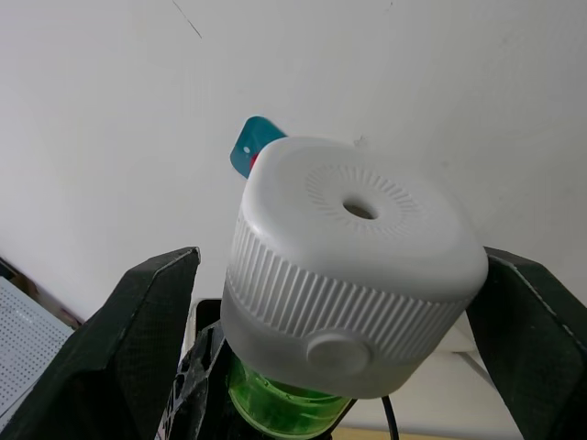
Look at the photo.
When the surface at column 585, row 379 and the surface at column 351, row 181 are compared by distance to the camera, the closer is the surface at column 585, row 379.
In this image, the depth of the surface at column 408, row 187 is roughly 0.090m.
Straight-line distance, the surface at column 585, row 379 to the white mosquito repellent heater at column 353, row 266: 0.041m.
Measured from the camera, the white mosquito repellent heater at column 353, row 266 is 0.063m away.
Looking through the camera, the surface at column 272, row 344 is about 0.074m away.
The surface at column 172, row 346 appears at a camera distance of 0.078m.
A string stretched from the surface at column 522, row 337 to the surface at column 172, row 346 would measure 0.073m.
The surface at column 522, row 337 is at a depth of 0.071m.
